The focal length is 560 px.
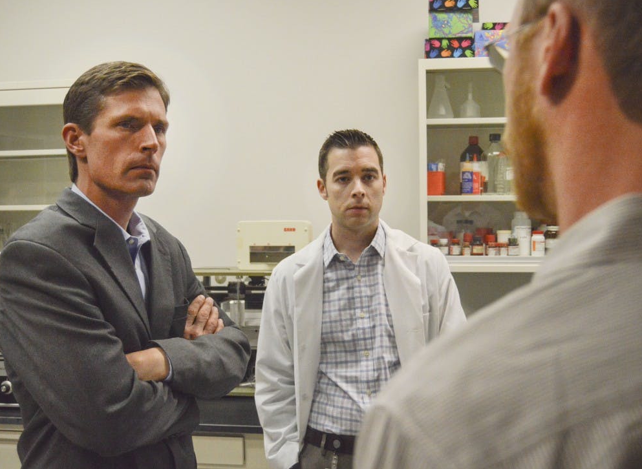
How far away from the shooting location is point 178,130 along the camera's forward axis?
318 cm

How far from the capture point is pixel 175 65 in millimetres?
3157

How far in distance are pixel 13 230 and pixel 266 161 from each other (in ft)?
4.77

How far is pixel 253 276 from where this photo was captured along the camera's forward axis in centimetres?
269

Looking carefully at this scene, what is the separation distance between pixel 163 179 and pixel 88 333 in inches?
86.1

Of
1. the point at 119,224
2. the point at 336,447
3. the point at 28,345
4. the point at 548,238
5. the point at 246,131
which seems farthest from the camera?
the point at 246,131

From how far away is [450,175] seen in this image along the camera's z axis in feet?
9.00

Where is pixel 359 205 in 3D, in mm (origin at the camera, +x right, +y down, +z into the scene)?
(142, -107, 2027)

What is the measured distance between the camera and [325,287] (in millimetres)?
2002

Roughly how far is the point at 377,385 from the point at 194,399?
667 millimetres

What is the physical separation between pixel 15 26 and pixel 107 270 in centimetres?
276

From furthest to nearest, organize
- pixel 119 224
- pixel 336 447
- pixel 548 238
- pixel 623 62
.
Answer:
pixel 548 238, pixel 336 447, pixel 119 224, pixel 623 62

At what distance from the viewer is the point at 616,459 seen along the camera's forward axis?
33 centimetres

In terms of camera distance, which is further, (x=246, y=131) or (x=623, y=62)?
(x=246, y=131)

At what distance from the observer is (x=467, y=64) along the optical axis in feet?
8.53

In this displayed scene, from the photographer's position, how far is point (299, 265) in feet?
6.73

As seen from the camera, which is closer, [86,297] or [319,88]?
[86,297]

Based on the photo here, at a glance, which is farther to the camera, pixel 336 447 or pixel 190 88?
pixel 190 88

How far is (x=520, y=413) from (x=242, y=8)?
124 inches

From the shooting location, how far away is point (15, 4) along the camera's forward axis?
328 cm

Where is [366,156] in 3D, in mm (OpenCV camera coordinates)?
(173, -297, 2098)

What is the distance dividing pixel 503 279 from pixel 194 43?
2169 mm

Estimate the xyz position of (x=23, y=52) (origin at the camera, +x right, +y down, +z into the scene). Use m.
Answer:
(-1.76, -1.08, 3.29)
